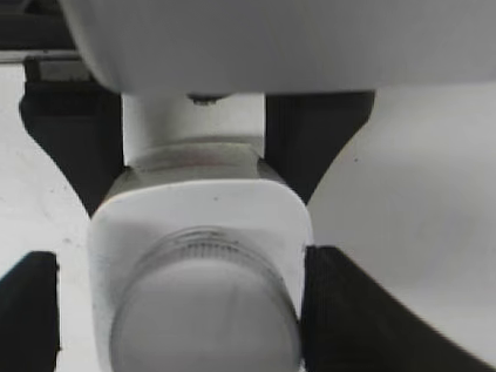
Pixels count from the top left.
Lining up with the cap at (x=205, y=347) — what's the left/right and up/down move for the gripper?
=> 5 millimetres right / 5 millimetres down.
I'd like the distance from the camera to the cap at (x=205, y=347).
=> 113 millimetres.
